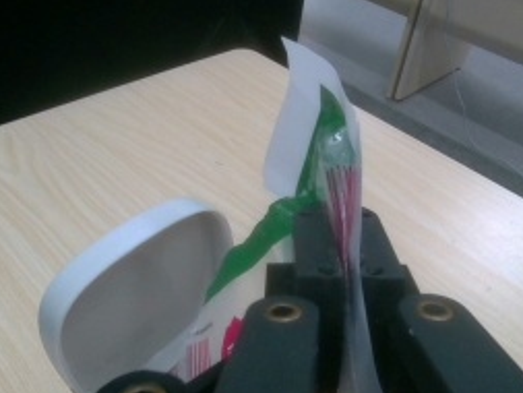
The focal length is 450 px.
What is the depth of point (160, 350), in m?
0.19
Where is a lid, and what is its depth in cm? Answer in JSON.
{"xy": [122, 298], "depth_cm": 14.8}
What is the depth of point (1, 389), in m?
0.27
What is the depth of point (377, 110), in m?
1.82
